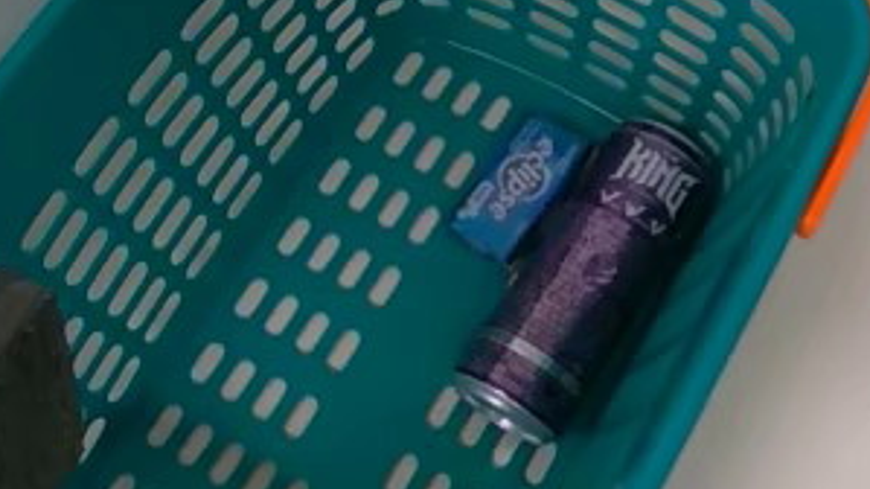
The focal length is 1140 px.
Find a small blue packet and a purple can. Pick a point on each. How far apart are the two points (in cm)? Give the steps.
Small blue packet: pixel (536, 164), depth ≈ 57.4 cm
Purple can: pixel (612, 243), depth ≈ 52.6 cm
Gap across the image ≈ 5.2 cm
Depth gap = 57.4 - 52.6 = 4.8 cm
Distance = √(gap across the image² + depth gap²) = √(5.2² + 4.8²) = 7.1 cm
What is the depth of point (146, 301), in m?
0.51
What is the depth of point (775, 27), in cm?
47.4
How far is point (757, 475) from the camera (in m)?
0.41
